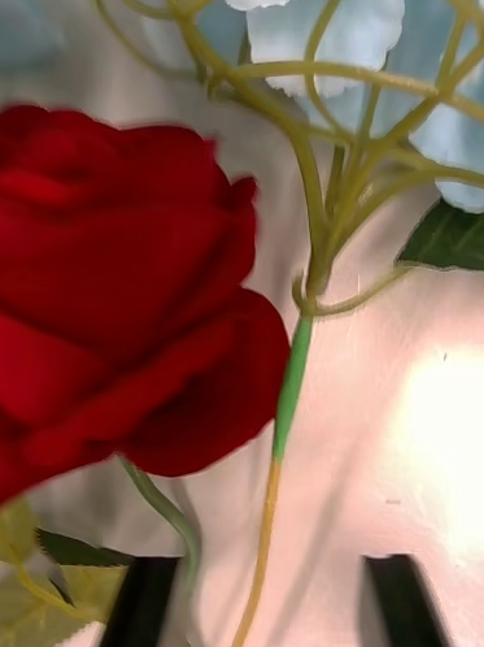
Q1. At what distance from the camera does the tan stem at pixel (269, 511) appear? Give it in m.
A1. 0.145 meters.

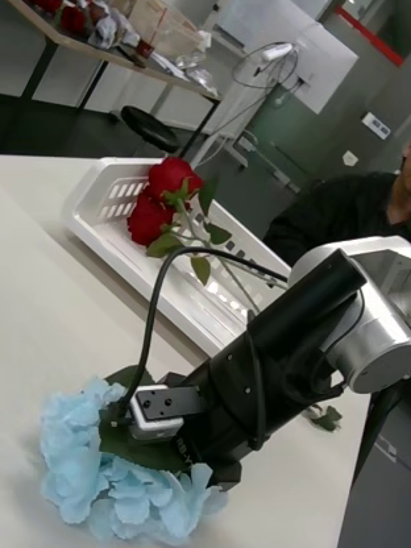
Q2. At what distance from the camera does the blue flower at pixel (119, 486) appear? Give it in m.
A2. 0.409 meters.

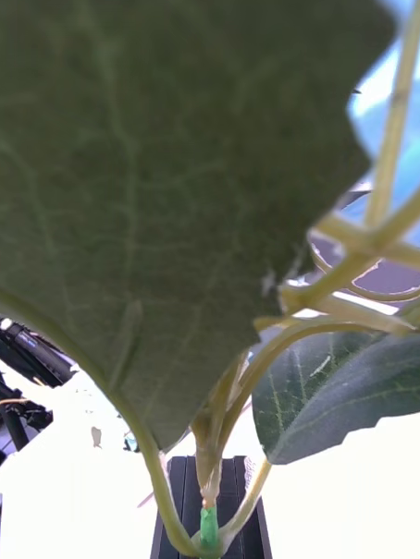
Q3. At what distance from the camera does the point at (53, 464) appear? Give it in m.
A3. 0.713 meters.

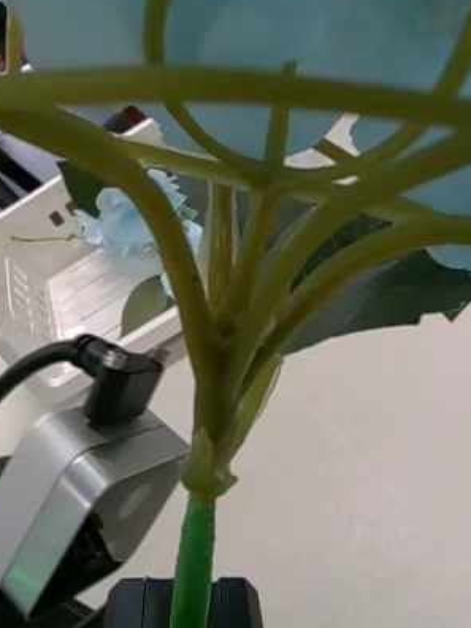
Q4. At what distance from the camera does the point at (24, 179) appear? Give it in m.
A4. 1.385 meters.

